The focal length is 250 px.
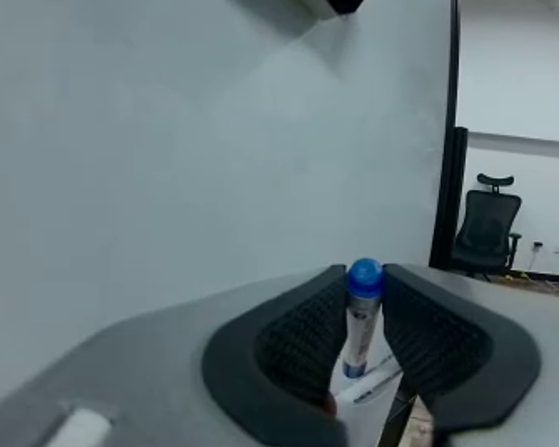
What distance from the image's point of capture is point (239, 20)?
0.371ft

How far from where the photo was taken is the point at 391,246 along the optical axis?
23.5 centimetres

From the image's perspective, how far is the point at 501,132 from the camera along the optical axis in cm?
177.3

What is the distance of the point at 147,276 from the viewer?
13.7cm

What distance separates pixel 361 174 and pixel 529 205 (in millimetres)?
2871

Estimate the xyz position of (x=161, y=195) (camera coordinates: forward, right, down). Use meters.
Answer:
(0.129, -0.059, -0.011)

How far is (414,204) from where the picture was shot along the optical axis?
0.240m

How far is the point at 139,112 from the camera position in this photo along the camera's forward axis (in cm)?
11.1

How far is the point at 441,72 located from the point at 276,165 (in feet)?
0.772

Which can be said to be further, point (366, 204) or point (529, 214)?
point (529, 214)

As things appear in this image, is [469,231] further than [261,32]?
Yes

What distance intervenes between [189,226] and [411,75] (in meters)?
0.225

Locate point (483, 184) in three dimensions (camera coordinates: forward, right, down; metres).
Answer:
(1.992, 2.028, -0.284)

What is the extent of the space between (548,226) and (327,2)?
10.067 ft

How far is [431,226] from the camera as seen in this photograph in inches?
10.64

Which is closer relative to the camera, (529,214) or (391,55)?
(391,55)

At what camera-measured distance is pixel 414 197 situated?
23.7 cm

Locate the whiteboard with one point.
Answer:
(80, 139)
